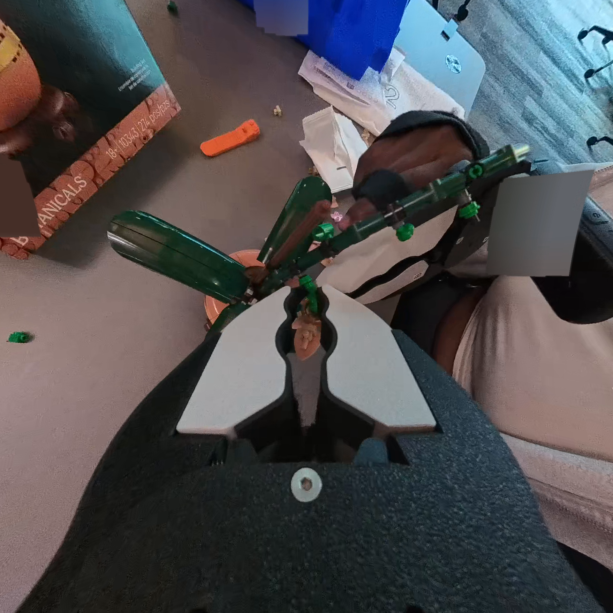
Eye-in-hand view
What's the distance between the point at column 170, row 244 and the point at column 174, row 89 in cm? approx. 26.7 centimetres
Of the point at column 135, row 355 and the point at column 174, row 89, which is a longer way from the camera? the point at column 174, row 89
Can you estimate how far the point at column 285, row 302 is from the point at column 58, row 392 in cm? approx. 23.6 centimetres
